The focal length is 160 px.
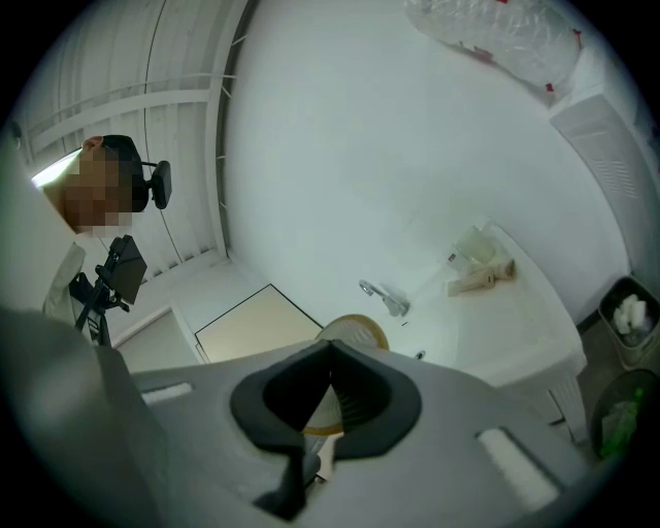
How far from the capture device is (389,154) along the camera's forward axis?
47.8cm

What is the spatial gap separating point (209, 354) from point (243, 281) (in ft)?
3.163

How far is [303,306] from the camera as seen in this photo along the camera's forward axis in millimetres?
1357

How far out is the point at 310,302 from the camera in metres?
1.241

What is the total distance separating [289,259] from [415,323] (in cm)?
92.1

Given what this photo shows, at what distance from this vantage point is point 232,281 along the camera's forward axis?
5.718 feet

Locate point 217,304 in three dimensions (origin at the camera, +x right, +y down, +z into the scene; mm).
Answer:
(-1266, 470, 1472)

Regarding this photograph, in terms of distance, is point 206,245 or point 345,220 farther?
point 206,245

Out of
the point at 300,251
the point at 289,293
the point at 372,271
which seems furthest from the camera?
the point at 289,293

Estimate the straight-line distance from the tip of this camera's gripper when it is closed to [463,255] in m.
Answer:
0.522

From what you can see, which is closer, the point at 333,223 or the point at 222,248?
the point at 333,223

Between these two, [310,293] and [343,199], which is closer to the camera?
[343,199]

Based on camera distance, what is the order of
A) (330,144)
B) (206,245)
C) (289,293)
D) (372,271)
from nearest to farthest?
(330,144)
(372,271)
(289,293)
(206,245)

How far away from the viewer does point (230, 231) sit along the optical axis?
169.1 cm

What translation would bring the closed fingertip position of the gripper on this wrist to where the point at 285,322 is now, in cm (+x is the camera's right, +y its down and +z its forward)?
(-39.9, 47.7, 119.1)

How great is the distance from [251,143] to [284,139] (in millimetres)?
371

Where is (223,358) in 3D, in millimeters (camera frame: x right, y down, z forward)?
(-866, 772, 984)

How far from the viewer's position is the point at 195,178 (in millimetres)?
1126

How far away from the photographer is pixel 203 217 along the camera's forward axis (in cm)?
147.3

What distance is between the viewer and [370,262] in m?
0.738

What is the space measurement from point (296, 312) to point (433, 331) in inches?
45.34

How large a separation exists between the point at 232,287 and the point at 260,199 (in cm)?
119.2

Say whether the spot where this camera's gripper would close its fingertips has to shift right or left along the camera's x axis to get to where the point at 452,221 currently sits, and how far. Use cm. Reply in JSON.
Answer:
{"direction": "right", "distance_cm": 43.1}

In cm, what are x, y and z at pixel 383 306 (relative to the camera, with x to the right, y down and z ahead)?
(28.6, 24.3, 81.1)

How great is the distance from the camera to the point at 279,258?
4.018 feet

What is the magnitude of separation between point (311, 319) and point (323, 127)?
4.510 ft

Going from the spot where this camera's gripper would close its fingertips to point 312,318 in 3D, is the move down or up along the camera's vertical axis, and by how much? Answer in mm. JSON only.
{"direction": "down", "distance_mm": 449}
